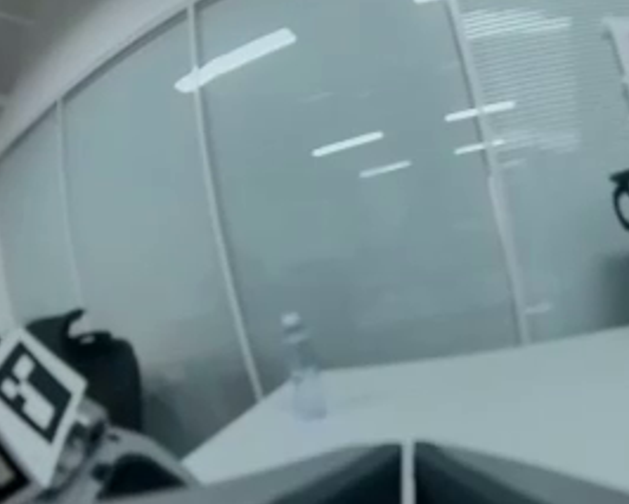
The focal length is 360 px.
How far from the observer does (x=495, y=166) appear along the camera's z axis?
40.58 inches

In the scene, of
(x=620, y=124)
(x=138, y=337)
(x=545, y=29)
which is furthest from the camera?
(x=138, y=337)

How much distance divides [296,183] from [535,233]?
0.87 m

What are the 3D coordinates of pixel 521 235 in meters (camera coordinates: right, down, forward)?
(0.655, -0.060, 1.007)

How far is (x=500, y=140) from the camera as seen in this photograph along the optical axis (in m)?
1.02

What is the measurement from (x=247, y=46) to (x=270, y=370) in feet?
4.43

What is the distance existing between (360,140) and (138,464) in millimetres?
1165

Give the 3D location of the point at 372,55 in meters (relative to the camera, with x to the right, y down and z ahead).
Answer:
(0.182, -0.713, 1.195)

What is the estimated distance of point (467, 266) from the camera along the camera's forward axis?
1089 mm

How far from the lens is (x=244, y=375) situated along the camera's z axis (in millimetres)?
1515

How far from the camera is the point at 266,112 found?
139.5cm

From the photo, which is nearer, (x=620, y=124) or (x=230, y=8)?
(x=620, y=124)

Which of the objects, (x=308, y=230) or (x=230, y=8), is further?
(x=230, y=8)

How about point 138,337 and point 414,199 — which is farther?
point 138,337

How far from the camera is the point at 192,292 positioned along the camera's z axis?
1606 mm

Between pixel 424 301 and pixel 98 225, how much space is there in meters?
1.75

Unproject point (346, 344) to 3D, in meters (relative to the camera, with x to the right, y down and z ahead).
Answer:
(0.111, 0.343, 1.297)

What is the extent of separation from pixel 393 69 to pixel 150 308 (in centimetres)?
152.1

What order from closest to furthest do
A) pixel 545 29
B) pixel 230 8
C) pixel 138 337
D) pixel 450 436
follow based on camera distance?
pixel 450 436 < pixel 545 29 < pixel 230 8 < pixel 138 337

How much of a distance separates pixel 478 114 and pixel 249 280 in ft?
3.48

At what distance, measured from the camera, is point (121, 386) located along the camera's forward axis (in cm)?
74.7

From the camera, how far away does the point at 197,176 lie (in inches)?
61.32

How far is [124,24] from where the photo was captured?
180.7cm
